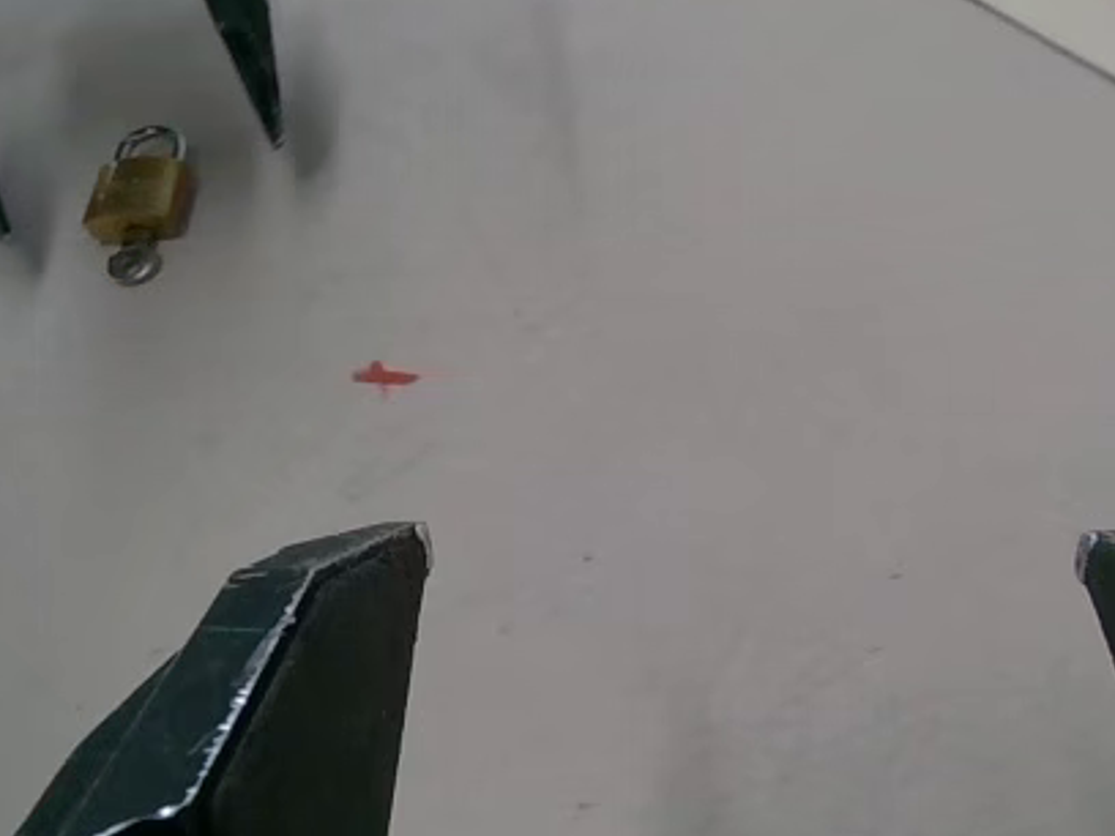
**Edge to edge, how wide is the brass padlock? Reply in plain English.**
2.4 cm wide.

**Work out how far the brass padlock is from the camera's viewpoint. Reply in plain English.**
Its depth is about 27.6 cm.

